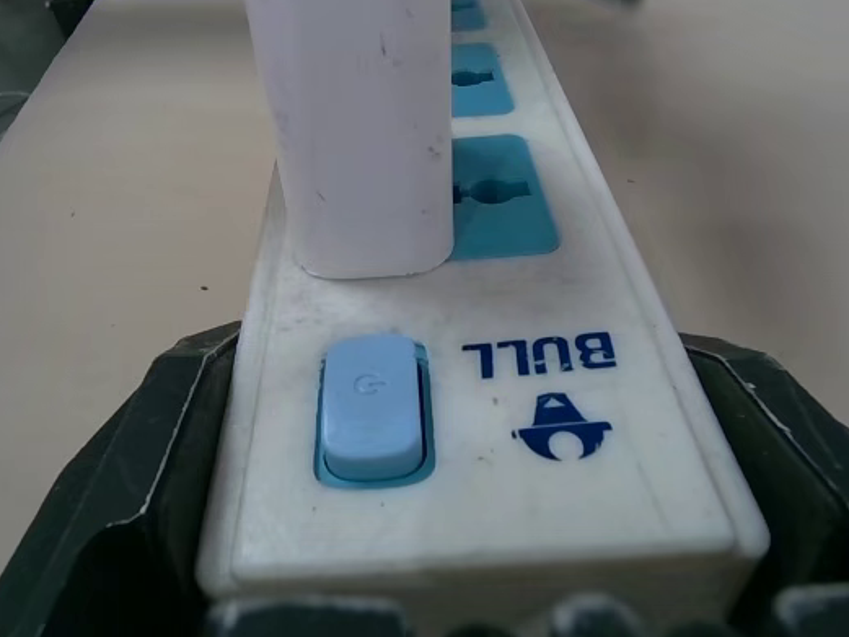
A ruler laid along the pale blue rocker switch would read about 1.6 centimeters.
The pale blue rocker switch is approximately 1.0 centimeters in width.
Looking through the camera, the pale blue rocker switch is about 6.7 centimeters away.
